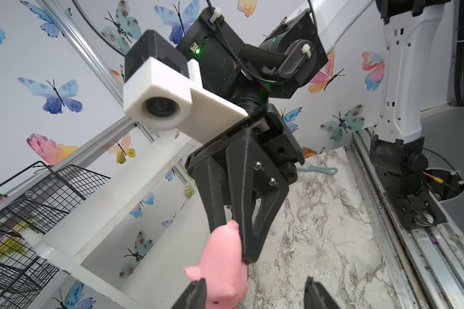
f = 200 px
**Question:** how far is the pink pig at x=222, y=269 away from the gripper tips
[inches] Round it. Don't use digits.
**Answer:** One inch.

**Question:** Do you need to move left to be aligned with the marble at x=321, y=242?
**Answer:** Nope.

